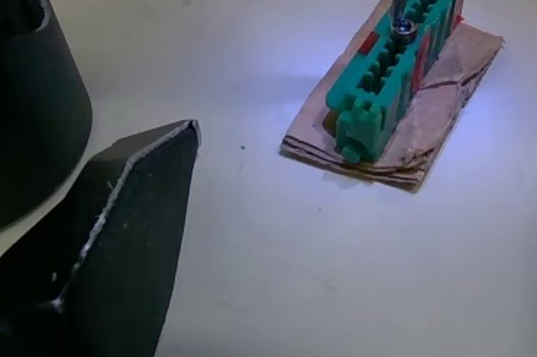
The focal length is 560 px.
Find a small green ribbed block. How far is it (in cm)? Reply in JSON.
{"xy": [372, 91], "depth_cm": 10.2}
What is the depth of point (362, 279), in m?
0.092
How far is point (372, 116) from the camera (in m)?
0.096
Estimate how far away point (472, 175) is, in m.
0.107
